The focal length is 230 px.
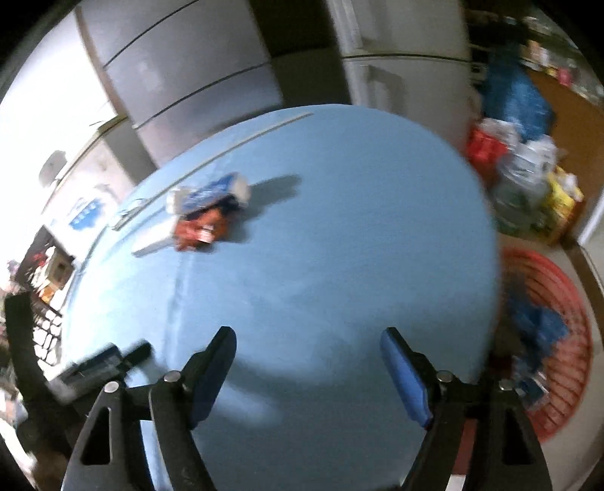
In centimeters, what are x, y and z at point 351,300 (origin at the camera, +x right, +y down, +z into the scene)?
(3.7, 2.8, 18.7)

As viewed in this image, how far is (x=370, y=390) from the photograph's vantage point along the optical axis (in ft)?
0.465

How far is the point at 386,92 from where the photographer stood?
1.979 feet

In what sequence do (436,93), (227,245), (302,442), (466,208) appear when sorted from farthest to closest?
(436,93) > (227,245) > (466,208) > (302,442)

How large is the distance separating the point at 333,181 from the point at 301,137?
0.191m

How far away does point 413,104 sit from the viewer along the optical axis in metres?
0.633

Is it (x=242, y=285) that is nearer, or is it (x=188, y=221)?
(x=242, y=285)

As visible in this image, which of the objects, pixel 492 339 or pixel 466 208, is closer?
pixel 492 339

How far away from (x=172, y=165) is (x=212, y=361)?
0.693m

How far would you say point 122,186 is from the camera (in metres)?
0.839

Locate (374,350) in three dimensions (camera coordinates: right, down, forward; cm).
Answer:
(5.1, 6.2, 15.8)

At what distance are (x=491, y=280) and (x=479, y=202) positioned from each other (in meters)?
0.106

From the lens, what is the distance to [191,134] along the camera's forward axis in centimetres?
67.6

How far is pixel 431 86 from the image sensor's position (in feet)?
1.844

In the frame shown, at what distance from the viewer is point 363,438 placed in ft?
0.401

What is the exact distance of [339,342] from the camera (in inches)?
6.67

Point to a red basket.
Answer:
[554, 332]

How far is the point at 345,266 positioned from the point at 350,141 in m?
0.257
